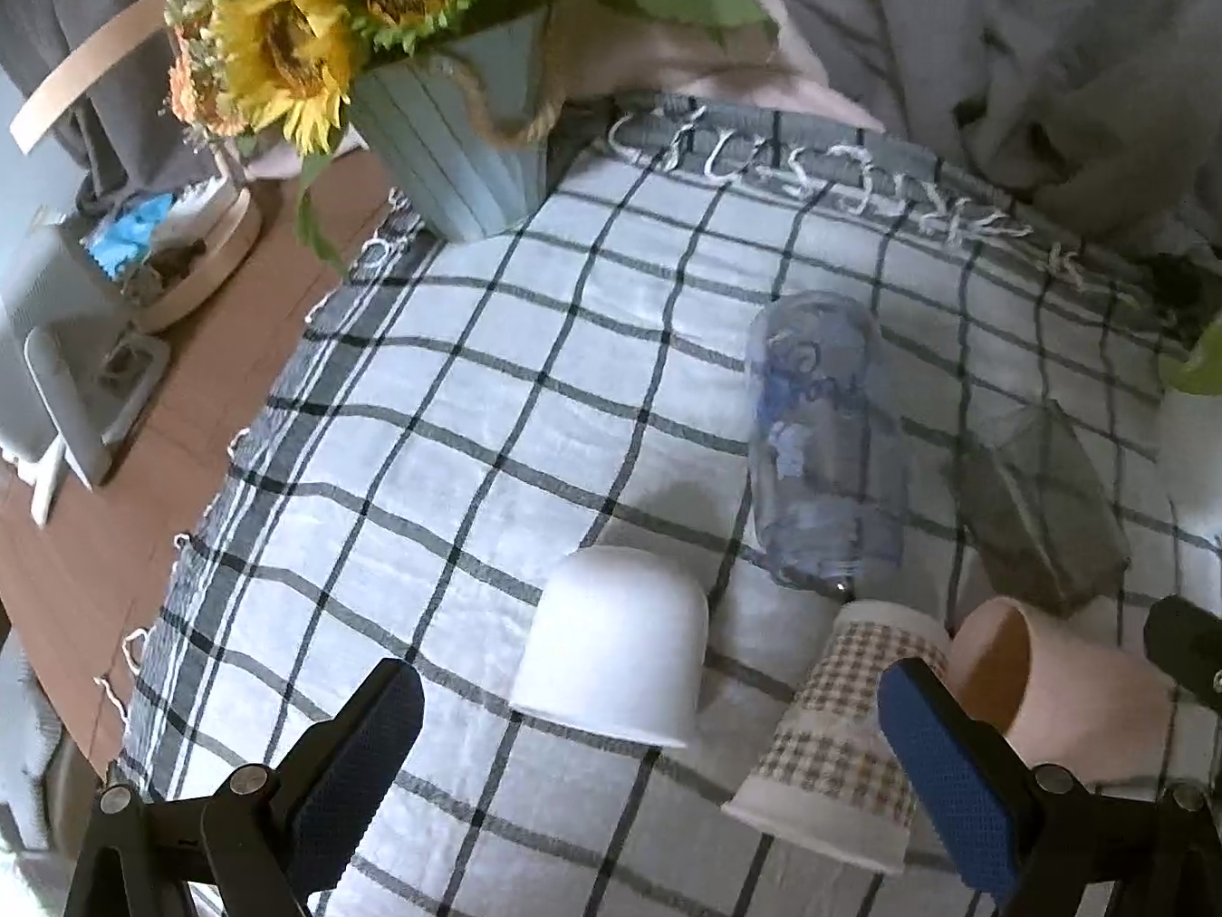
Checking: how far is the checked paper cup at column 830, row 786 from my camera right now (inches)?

6.1 inches.

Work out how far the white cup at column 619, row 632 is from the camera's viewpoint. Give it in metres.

0.180 metres.

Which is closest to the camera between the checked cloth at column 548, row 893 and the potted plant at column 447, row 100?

The checked cloth.

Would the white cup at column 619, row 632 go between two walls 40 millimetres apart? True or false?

False.

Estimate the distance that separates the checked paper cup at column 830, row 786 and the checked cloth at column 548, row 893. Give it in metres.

0.134 metres.

